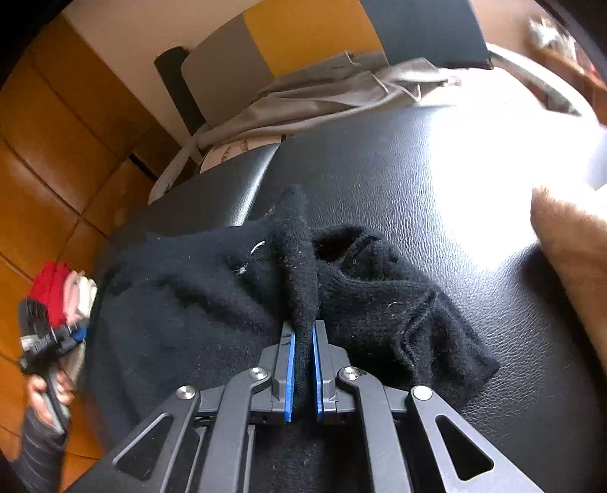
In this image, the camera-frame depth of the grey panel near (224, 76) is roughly 25.2 in.
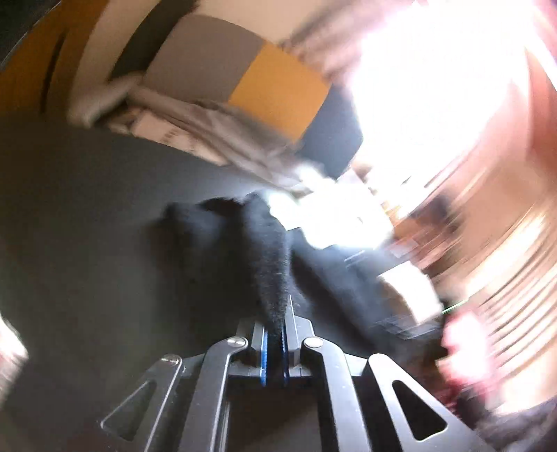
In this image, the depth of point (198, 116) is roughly 23.1 in.
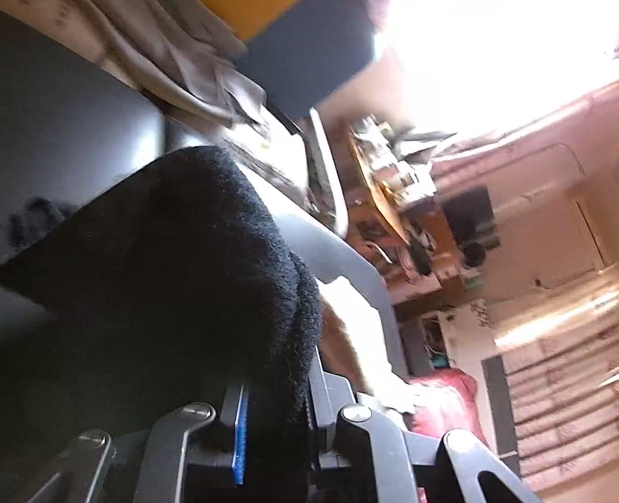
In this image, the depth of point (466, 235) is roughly 112.5 in.
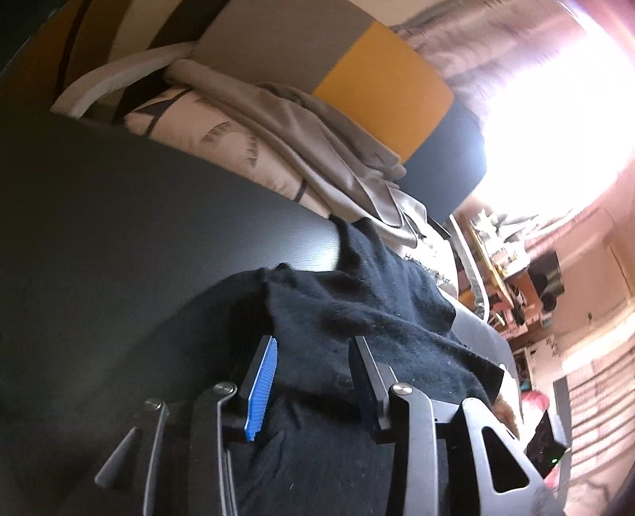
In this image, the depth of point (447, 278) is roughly 30.0 in.
